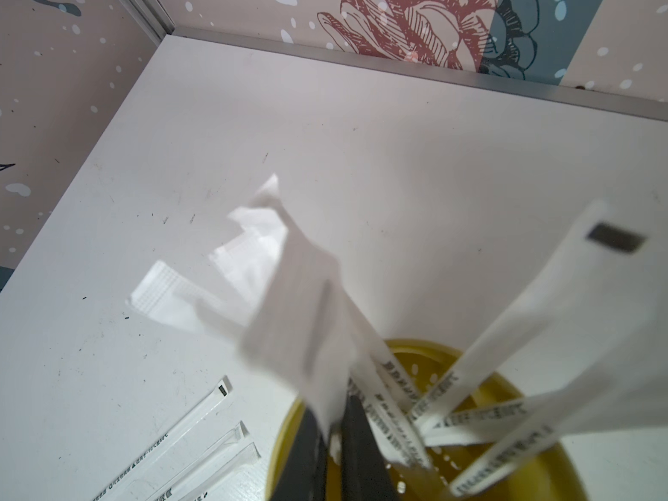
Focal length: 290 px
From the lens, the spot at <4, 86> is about 0.39 meters away.
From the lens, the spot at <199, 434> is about 0.28 meters away.
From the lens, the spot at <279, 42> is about 0.44 meters away.
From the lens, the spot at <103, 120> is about 0.50 meters away.
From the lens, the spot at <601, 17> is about 0.27 meters away.
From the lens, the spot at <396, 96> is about 0.34 meters away.
